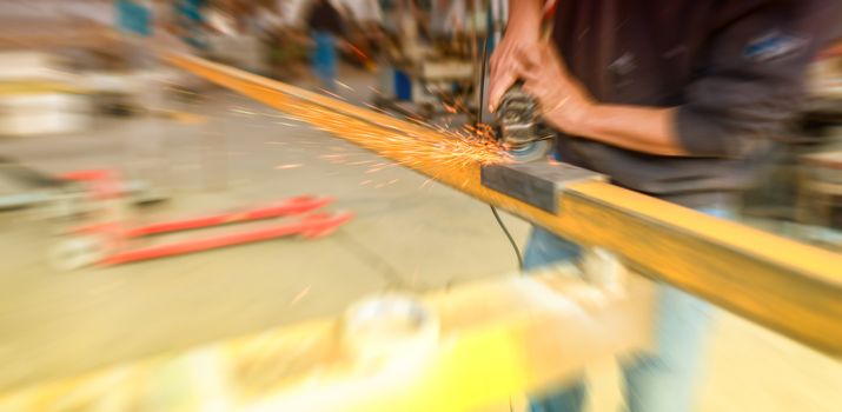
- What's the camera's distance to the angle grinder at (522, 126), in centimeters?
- 128.9 cm
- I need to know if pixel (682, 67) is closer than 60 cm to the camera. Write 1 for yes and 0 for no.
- 0
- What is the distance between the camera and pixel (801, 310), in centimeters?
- 73.0 cm
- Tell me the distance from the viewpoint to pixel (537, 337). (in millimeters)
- 976 mm
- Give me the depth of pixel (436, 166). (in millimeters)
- 1327 mm
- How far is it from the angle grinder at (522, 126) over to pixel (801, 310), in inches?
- 26.6 in
